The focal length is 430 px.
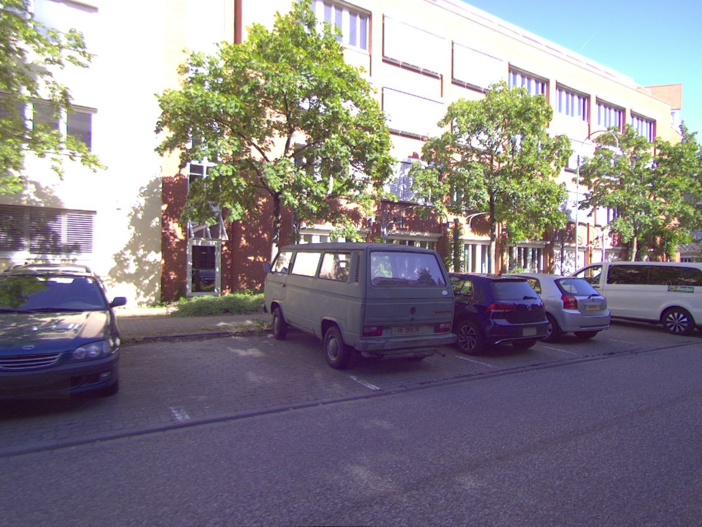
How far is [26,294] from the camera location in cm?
604

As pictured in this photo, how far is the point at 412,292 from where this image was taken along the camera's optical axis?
21.2 ft

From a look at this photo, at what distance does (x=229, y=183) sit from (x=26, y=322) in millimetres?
9424

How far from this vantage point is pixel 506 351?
820 centimetres

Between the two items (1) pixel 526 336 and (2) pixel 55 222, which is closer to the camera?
(1) pixel 526 336

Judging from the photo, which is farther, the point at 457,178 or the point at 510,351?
the point at 457,178

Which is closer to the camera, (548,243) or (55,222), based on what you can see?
(55,222)

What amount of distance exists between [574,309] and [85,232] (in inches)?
588

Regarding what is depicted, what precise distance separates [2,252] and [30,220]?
3.40 m

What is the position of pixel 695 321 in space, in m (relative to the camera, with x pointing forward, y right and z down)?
(11.36, 8.79, 1.42)

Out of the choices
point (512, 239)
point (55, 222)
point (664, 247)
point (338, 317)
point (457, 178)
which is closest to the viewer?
point (338, 317)

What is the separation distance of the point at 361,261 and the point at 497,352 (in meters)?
3.48

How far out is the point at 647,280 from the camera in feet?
40.3

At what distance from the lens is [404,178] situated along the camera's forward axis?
21781 mm

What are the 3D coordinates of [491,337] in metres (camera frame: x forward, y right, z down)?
(7.75, 2.48, 1.25)

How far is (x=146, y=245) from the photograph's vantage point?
15.4 m

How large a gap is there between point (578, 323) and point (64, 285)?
31.8 feet

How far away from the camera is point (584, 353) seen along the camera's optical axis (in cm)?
827

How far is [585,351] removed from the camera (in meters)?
8.60

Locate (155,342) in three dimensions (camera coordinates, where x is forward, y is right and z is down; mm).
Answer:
(7793, -3593, 1389)

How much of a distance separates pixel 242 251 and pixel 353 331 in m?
12.1

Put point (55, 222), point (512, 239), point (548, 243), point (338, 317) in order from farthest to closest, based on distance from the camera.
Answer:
point (548, 243)
point (512, 239)
point (55, 222)
point (338, 317)

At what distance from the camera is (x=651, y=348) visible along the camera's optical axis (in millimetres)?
9147
